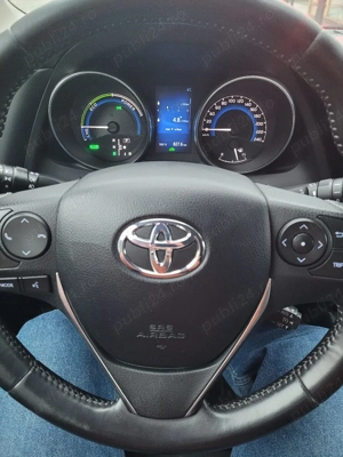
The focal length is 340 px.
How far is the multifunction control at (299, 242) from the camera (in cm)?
27.2
